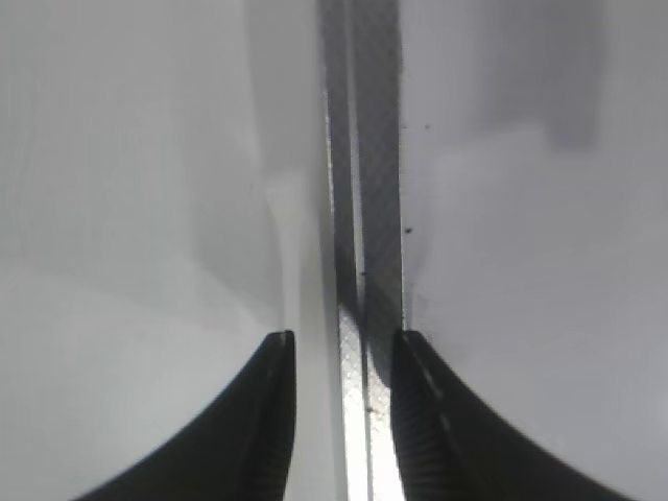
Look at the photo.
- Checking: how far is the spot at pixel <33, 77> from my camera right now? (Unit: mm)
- About 120 mm.
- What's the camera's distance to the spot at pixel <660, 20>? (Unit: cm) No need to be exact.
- About 12 cm.
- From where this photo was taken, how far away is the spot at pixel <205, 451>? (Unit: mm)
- About 71 mm.
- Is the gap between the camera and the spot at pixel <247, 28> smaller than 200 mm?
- Yep.
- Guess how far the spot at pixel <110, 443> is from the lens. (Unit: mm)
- About 145 mm.
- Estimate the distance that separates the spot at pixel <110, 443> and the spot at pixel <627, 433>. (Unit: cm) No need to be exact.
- About 15 cm.
